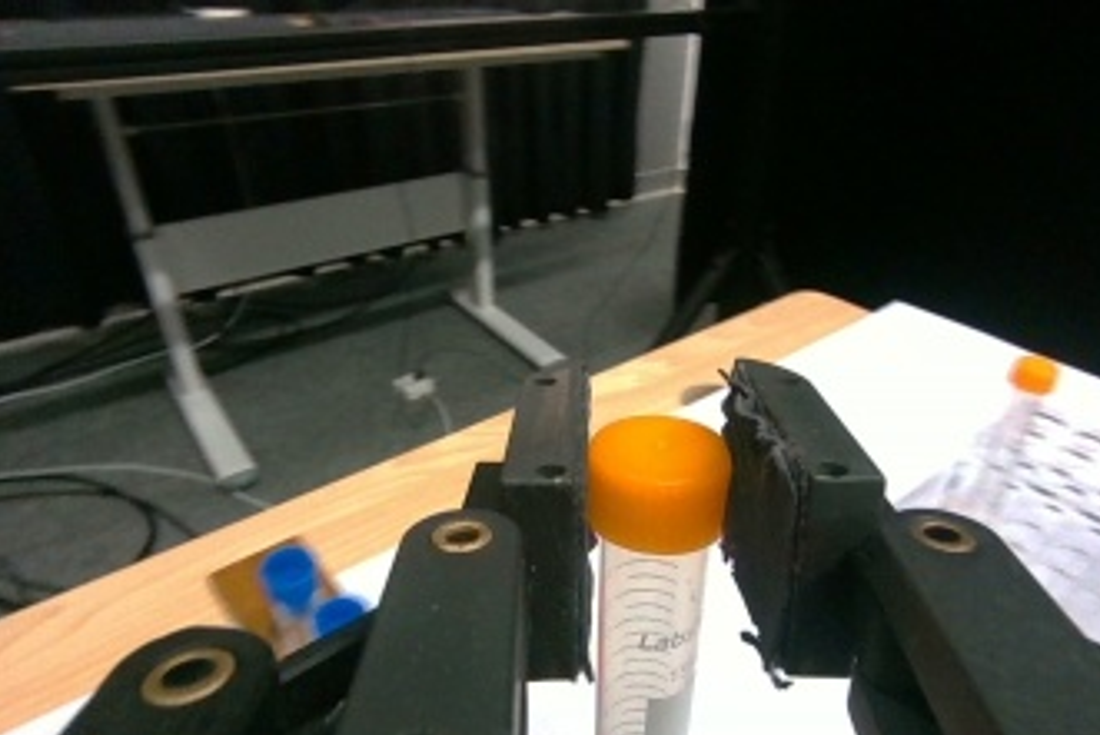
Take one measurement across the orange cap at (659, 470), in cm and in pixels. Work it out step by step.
Physical size: about 1.8 cm
Edge pixels: (659, 417), (659, 553)
Size in pixels = 553 - 417 = 136 px
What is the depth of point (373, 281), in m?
2.189
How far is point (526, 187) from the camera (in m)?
2.479
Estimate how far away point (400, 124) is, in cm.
203.8
